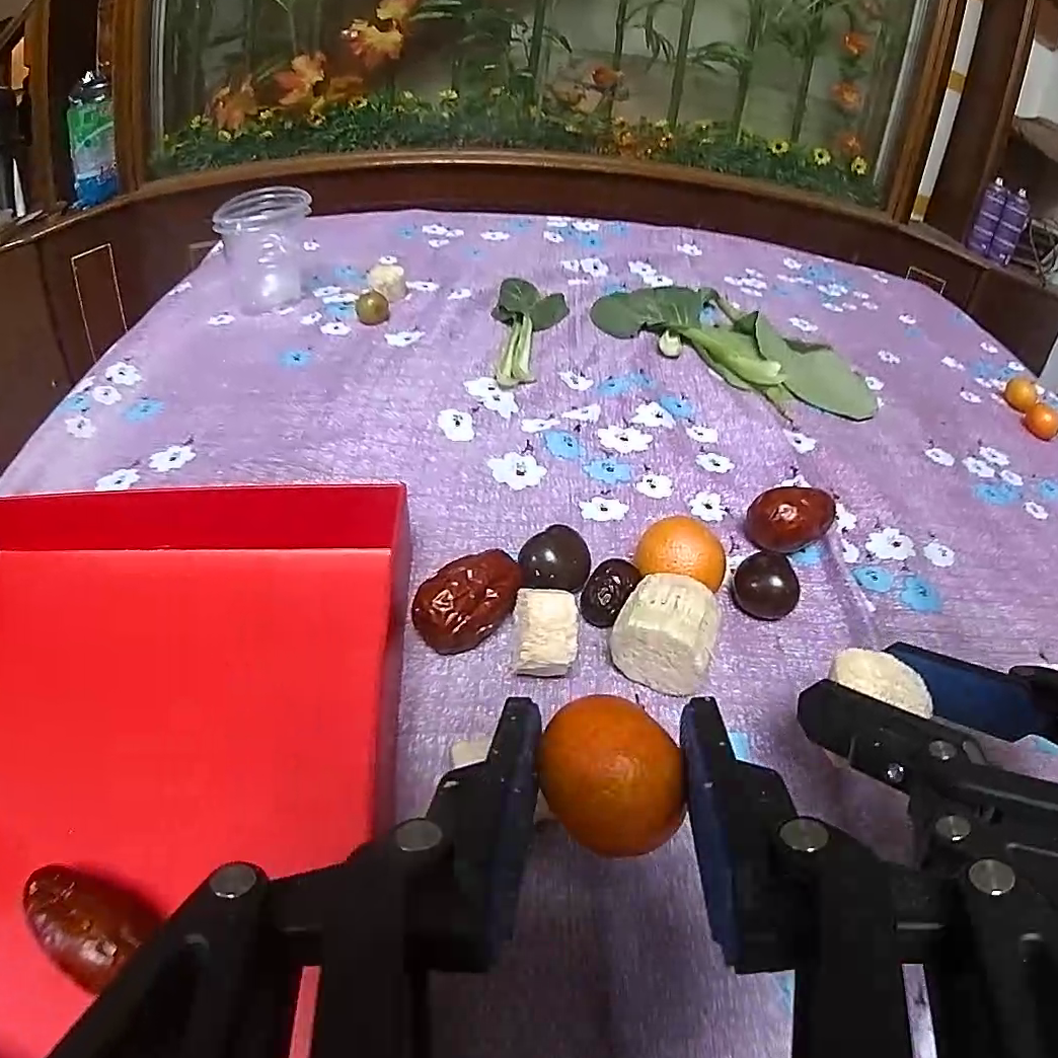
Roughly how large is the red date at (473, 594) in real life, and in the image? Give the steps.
Real size: about 4.3 cm
Endpoints: (421, 636), (515, 561)
Size in pixels = sqrt((515 - 421)^2 + (636 - 561)^2) = 120 px
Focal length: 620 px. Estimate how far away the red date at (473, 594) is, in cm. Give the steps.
Depth = focal length * real size / size in pixels = 620 * 4.3 / 120 = 22.2 cm
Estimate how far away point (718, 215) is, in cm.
121.6
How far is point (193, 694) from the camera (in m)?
0.18
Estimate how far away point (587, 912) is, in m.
0.15
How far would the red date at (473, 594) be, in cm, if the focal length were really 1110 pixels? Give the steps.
Depth = focal length * real size / size in pixels = 1110 * 4.3 / 120 = 39.8 cm
